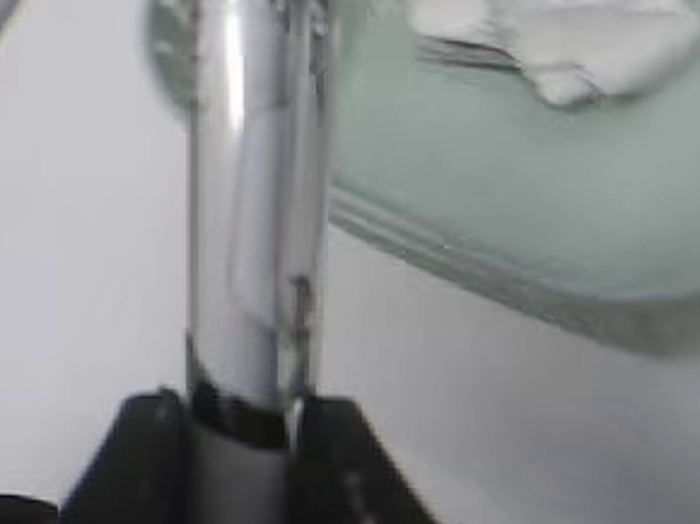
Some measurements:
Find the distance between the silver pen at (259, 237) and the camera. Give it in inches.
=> approximately 4.1 inches
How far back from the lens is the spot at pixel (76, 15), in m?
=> approximately 0.380 meters
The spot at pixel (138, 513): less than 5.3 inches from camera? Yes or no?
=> yes
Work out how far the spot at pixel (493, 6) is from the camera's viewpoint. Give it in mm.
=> approximately 323 millimeters
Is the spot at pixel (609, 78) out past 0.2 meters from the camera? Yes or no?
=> yes
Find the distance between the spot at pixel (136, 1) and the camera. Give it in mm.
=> approximately 376 millimeters
